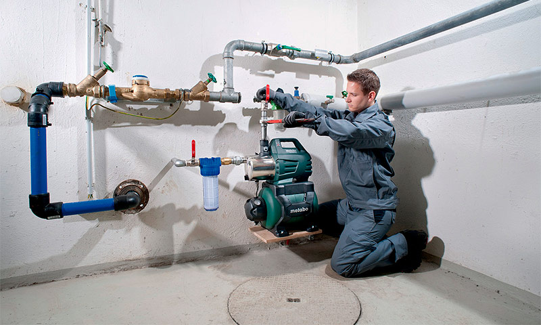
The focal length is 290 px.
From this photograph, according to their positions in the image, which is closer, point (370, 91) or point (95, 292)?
point (95, 292)

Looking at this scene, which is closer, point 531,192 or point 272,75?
point 531,192

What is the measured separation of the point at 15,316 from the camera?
42.4 inches

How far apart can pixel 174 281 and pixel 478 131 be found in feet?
5.29

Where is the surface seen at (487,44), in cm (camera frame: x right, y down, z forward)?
(101, -55, 133)

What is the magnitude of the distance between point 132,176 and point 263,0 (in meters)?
1.26

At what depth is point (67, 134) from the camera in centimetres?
134

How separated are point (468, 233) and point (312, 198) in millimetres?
774

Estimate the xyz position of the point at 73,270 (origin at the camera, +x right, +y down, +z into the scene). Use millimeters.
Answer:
(-949, 519, 1372)

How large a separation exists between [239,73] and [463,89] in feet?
3.70

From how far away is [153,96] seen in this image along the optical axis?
1.32m

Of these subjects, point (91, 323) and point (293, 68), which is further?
point (293, 68)

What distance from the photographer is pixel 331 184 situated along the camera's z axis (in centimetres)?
197

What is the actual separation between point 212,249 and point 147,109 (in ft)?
2.79

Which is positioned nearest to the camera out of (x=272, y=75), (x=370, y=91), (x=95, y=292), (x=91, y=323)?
(x=91, y=323)

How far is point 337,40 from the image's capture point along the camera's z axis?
1.96m

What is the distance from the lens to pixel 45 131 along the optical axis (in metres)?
1.18

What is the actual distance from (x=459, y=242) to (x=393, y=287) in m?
0.45

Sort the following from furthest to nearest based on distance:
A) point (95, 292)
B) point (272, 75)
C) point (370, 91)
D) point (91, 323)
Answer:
point (272, 75), point (370, 91), point (95, 292), point (91, 323)

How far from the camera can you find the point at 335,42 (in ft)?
6.41

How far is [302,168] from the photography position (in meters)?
1.54

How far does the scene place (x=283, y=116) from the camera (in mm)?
1628

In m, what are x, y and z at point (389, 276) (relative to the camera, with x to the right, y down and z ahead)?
(0.59, 0.57, 1.41)
